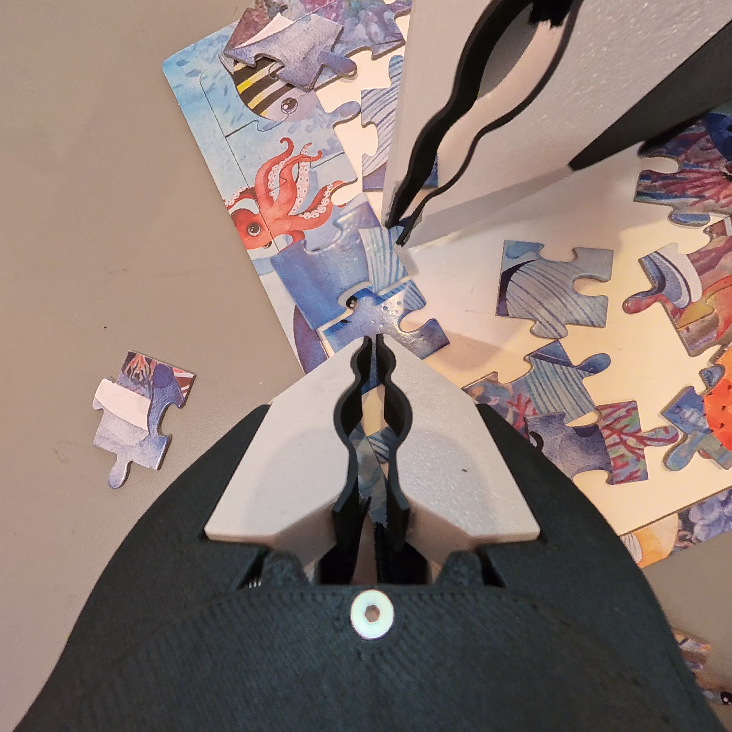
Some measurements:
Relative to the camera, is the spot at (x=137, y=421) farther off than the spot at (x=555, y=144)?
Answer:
yes
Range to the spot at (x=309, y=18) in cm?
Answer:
16.8 cm
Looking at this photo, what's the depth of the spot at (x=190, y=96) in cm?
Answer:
17.1 cm
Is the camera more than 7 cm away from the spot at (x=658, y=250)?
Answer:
yes
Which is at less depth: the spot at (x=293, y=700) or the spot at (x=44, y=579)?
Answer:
the spot at (x=293, y=700)
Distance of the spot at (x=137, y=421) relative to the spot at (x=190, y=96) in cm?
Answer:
15.6 cm
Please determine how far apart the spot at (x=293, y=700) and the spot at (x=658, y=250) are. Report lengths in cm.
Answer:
19.5 cm
